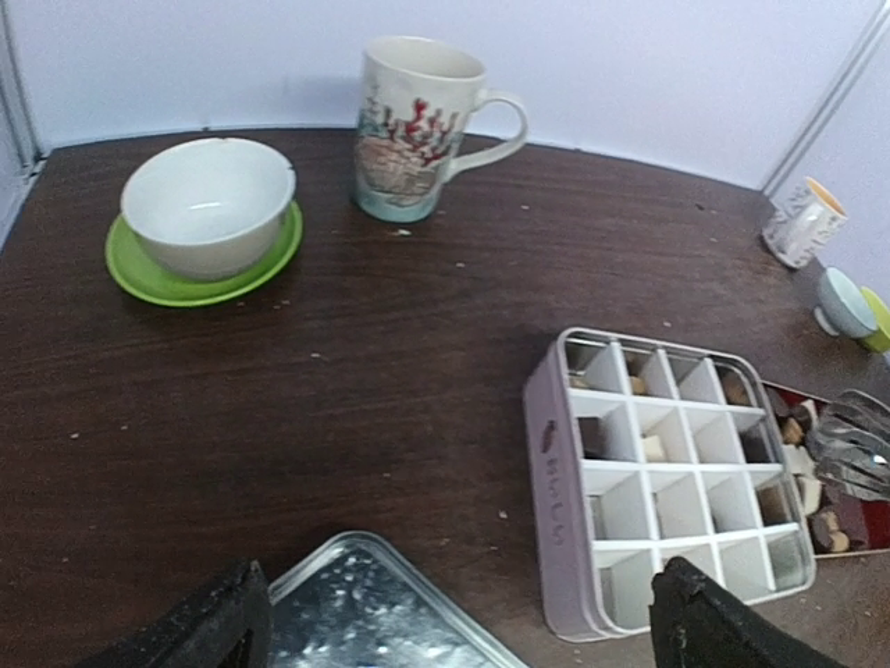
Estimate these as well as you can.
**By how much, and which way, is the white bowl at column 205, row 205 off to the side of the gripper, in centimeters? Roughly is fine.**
left by 19cm

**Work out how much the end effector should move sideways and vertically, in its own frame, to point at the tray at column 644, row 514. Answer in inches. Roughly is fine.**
right by 4in, down by 4in

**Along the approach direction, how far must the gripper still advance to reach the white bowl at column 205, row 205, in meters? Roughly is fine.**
about 0.26m

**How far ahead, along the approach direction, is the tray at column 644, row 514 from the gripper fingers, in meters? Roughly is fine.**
about 0.11m

